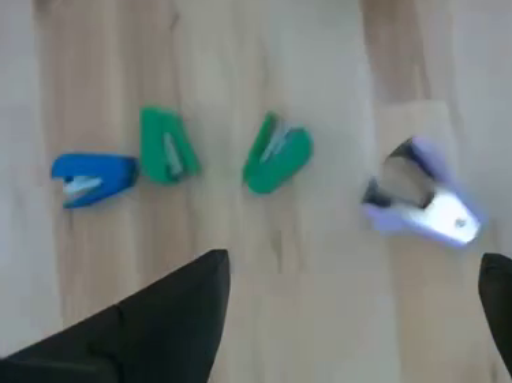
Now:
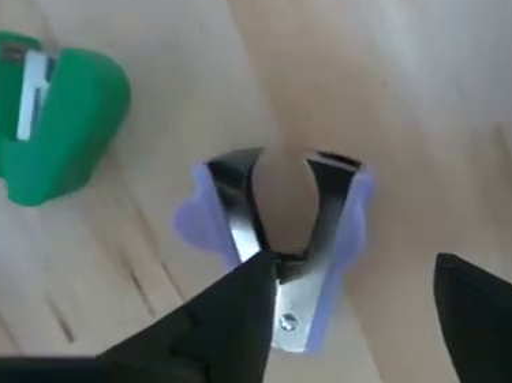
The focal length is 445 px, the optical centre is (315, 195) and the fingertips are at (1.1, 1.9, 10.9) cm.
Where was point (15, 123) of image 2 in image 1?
[262, 152]
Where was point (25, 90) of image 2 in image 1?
[272, 139]
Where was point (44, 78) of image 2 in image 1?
[284, 137]
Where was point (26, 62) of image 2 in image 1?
[278, 128]
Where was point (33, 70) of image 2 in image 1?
[279, 132]
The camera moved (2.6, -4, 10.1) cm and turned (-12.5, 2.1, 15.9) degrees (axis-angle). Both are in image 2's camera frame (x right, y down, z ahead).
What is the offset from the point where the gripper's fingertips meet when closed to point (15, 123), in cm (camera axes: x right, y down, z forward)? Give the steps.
Same point in image 1: (262, 152)
Lens distortion: small
Without the rotation = (262, 152) rotated by (12.5, -2.1, -15.9) degrees = (219, 71)
Shift in x = 219 − 15 = 204 px
Pixels from centre = 219 − 315 = -96 px
Depth = (focal length × move right − pixels from centre × move ahead) ÷ shift = (445 × 2.6 − (-96) × 10.1) ÷ 204 = (1157 − (-969.6)) ÷ 204 = 2126.6 ÷ 204 = 10.4 cm
Right of the camera = (x − centre x) × depth ÷ focal length = (15 − 315) × 10.4 ÷ 445 = -7.0 cm
Down from the camera = (y − centre y) × depth ÷ focal length = (123 − 195) × 10.4 ÷ 445 = -1.7 cm
From the fingertips = (right, down, depth) − fingertips = (-7.0, -1.7, 10.4) − (1.1, 1.9, 10.9) = (-8.1, -3.6, -0.5) cm
Would the fingertips close on that exact spot? no
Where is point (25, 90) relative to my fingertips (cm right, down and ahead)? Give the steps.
Same point in image 1: (272, 139)
Lens distortion: small
Without the rotation = (272, 139) rotated by (12.5, -2.1, -15.9) degrees = (225, 54)
Shift in x = 225 − 25 = 200 px
Pixels from centre = 225 − 315 = -90 px
Depth = (focal length × move right − pixels from centre × move ahead) ÷ shift = (445 × 2.6 − (-90) × 10.1) ÷ 200 = (1157 − (-909)) ÷ 200 = 2066 ÷ 200 = 10.3 cm
Right of the camera = (x − centre x) × depth ÷ focal length = (25 − 315) × 10.3 ÷ 445 = -6.7 cm
Down from the camera = (y − centre y) × depth ÷ focal length = (90 − 195) × 10.3 ÷ 445 = -2.4 cm
From the fingertips = (right, down, depth) − fingertips = (-6.7, -2.4, 10.3) − (1.1, 1.9, 10.9) = (-7.8, -4.3, -0.6) cm
Would the fingertips close on that exact spot? no
